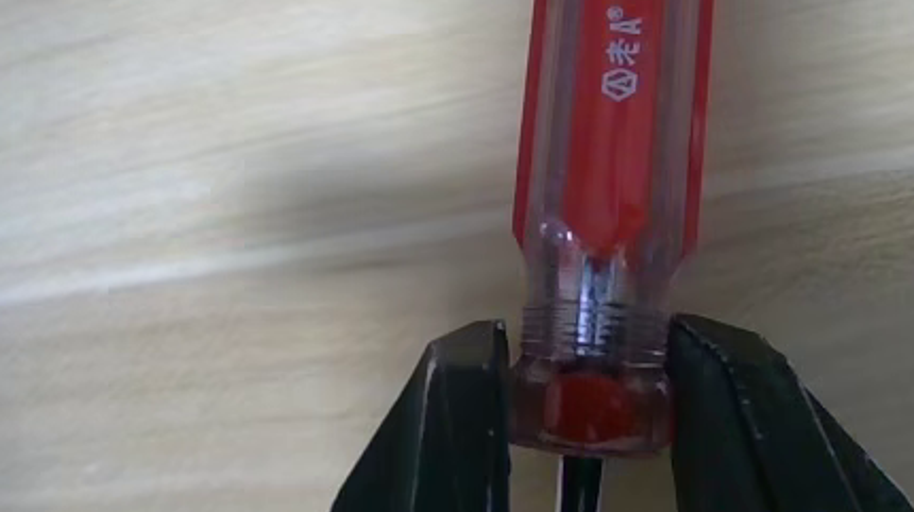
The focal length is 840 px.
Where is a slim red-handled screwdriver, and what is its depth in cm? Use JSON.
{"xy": [617, 69], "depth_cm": 9.4}
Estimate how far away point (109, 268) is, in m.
0.13
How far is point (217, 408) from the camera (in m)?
0.12
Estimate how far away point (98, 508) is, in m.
0.12
